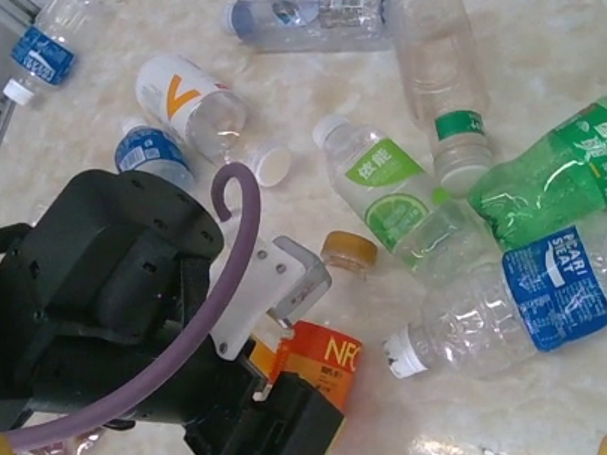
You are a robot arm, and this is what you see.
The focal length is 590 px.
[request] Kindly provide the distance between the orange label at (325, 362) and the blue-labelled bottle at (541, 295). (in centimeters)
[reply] The distance is about 14.6 cm.
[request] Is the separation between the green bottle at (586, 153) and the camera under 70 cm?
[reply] Yes
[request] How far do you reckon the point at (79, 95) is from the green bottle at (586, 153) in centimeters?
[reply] approx 59.4 cm
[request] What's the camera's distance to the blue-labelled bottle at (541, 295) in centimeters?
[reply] The camera is 33.6 cm from the blue-labelled bottle at (541, 295).
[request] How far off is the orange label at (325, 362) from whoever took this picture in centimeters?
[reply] Roughly 39.7 cm from the viewpoint.
